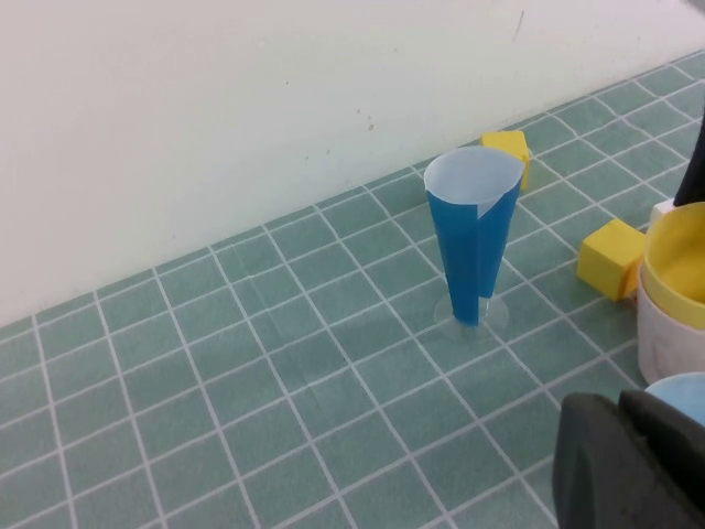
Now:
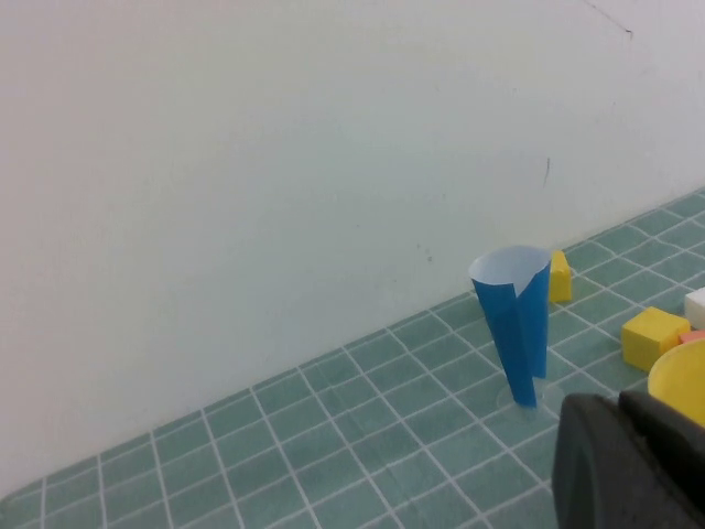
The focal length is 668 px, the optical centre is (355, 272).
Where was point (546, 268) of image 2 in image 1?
[516, 187]
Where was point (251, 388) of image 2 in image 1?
[155, 270]
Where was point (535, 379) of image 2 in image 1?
[482, 299]
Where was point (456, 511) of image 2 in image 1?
[383, 448]
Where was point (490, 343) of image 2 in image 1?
[432, 237]
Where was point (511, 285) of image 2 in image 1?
[474, 207]
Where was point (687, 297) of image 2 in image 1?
[656, 207]
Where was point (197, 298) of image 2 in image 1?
[84, 166]
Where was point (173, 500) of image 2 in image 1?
[60, 408]
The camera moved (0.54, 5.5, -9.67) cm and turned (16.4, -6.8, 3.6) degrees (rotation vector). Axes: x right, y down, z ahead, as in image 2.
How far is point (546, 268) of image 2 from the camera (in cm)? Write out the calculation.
Match in image 1: (516, 187)
Lens distortion: small
Without the rotation = (516, 187) rotated by (-16.4, 6.8, -3.6) degrees = (604, 367)
Disparity in y = 367 - 268 = 99 px
Pixels from centre = 367 - 272 = 95 px
Depth = (focal length * move down - pixels from centre * move ahead) / disparity = (668 * 5.5 - 95 * (-9.67)) / 99 = (3674 - (-918.65)) / 99 = 4592.65 / 99 = 46.4 cm
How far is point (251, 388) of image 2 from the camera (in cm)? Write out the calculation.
Match in image 1: (155, 270)
Lens distortion: small
Without the rotation = (155, 270) rotated by (-16.4, 6.8, -3.6) degrees = (239, 474)
Disparity in y = 474 - 388 = 86 px
Pixels from centre = 474 - 272 = 202 px
Depth = (focal length * move down - pixels from centre * move ahead) / disparity = (668 * 5.5 - 202 * (-9.67)) / 86 = (3674 - (-1953.34)) / 86 = 5627.34 / 86 = 65.4 cm
